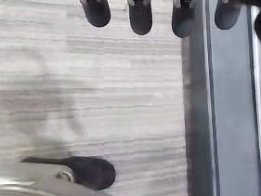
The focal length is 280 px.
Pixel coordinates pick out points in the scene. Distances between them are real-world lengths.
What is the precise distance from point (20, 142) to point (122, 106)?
0.662 feet

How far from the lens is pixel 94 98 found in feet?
1.943

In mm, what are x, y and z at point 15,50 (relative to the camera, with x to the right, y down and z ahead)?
(-213, -89, 569)

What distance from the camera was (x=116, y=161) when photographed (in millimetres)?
596

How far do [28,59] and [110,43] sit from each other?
0.525 ft

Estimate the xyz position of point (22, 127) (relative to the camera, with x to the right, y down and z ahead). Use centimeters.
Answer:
(-19.8, 5.5, 56.2)

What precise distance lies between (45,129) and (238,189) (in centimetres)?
39.6

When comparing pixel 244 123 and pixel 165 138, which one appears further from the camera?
pixel 165 138

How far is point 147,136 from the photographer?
2.012 ft

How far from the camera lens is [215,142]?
53.8 centimetres

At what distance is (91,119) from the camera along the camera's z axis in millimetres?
589

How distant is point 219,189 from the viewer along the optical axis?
0.529 metres

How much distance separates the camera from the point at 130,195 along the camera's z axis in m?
0.597

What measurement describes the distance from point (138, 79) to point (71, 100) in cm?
14.5

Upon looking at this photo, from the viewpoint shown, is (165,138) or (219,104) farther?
(165,138)

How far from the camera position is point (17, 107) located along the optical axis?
562 mm

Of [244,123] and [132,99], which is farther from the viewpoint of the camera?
[132,99]

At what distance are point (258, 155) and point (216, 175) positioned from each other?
97 mm

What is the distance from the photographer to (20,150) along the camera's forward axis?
560 millimetres

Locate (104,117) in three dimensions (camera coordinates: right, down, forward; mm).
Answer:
(-51, 40, 594)

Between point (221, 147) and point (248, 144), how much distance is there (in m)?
0.060
